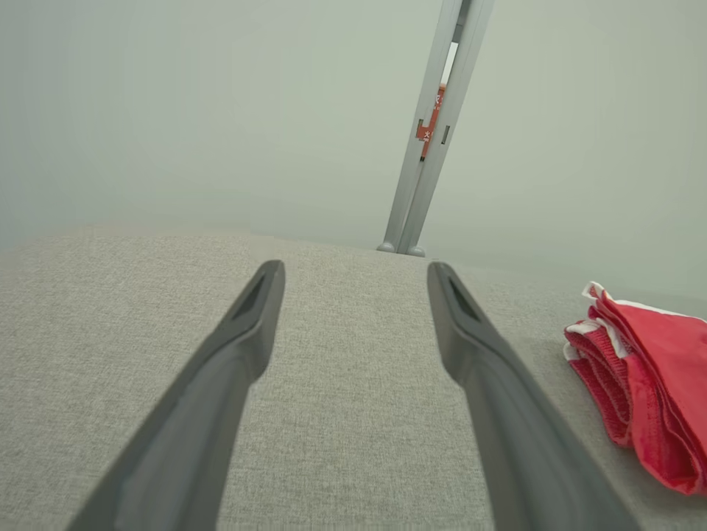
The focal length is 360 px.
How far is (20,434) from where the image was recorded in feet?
0.621

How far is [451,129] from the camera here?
2.215 ft

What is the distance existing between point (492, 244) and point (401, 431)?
652 mm

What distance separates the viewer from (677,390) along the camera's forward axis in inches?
9.08

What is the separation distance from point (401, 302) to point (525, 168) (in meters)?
0.521

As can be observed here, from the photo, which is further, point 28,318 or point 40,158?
point 40,158

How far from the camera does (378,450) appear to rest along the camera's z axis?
222 mm

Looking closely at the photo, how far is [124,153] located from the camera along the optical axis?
2.156ft

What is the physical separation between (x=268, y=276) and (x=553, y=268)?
89.4 cm

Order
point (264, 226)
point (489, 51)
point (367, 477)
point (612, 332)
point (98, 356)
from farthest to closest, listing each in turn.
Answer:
point (264, 226), point (489, 51), point (612, 332), point (98, 356), point (367, 477)

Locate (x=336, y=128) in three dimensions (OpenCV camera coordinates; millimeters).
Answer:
(-30, -255, 660)

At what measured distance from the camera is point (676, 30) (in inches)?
23.94

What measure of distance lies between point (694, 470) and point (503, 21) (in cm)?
65.9

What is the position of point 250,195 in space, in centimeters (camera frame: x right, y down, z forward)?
(-20.6, -14.1, 71.5)

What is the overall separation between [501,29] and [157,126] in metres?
0.631

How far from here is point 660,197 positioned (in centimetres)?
77.1

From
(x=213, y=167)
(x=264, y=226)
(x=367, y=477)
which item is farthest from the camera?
(x=264, y=226)

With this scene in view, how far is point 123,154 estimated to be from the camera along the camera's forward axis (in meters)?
0.658

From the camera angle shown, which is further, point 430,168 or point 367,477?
point 430,168

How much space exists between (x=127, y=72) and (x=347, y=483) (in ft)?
2.337

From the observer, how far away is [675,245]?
83.7cm

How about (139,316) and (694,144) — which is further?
(694,144)

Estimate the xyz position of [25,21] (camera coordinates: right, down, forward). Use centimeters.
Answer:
(-54.5, -40.6, 53.8)
